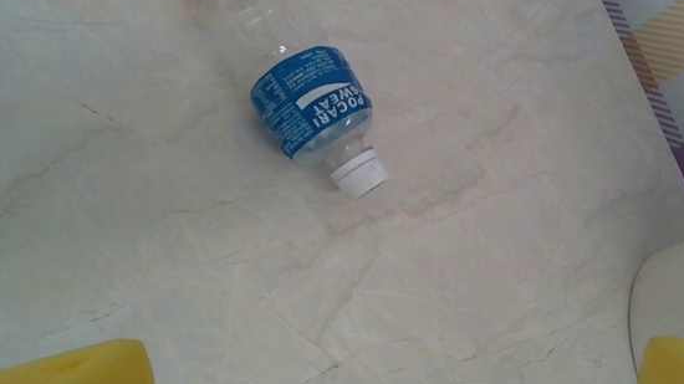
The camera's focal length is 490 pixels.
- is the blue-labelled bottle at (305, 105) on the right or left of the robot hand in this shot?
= left
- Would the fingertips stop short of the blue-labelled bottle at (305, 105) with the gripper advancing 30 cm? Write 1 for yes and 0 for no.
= 0
